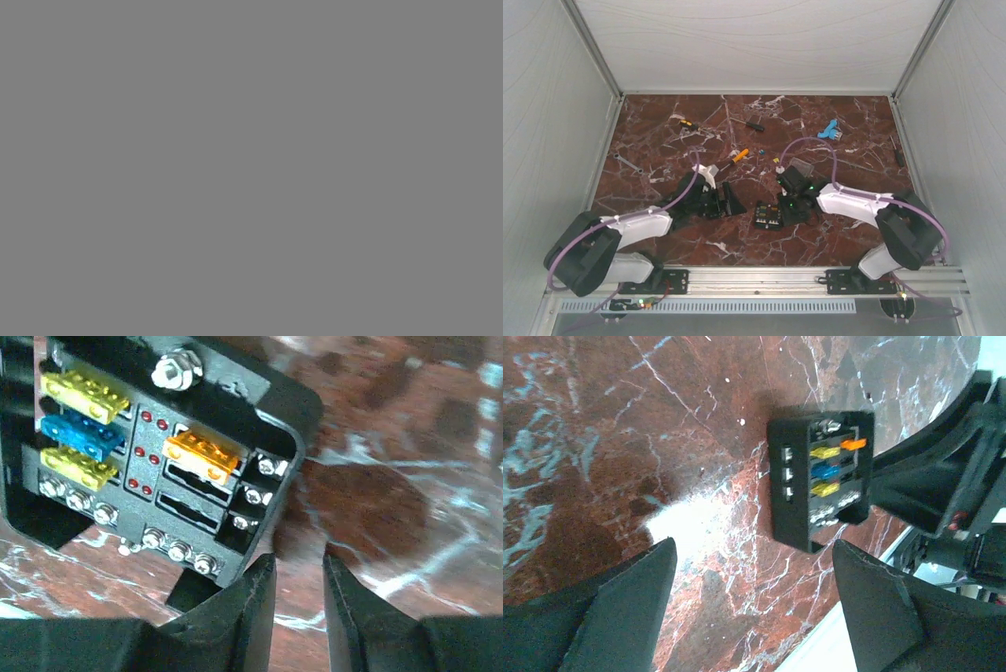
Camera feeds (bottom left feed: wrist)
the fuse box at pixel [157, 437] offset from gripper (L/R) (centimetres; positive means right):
-3.7
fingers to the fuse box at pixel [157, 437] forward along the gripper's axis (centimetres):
0.6
